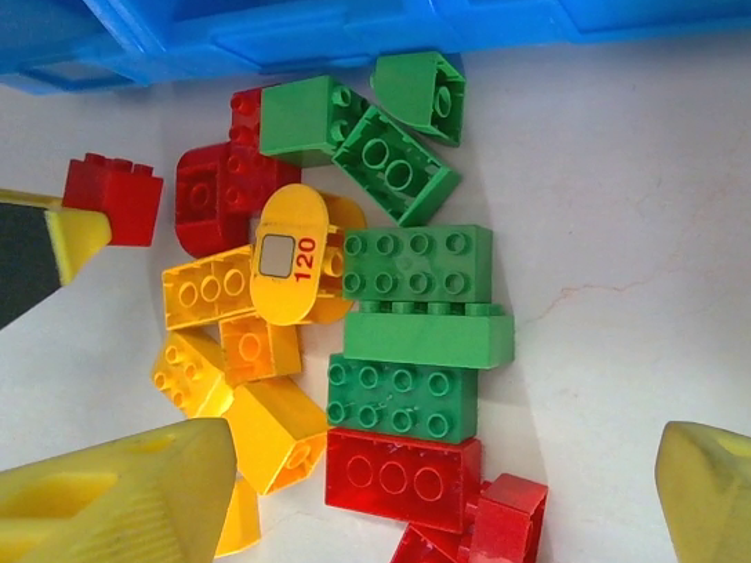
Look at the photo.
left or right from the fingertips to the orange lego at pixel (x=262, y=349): left
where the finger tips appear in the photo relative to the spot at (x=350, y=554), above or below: above
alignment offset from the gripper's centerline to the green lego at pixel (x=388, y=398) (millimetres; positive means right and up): [-23, -83]
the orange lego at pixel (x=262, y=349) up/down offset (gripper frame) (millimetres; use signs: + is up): -83
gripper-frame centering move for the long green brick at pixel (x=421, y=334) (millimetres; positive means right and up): [-9, -50]
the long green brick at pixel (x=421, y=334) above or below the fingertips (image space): above
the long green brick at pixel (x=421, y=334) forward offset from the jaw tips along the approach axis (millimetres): 103
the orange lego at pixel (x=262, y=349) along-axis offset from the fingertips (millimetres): 137
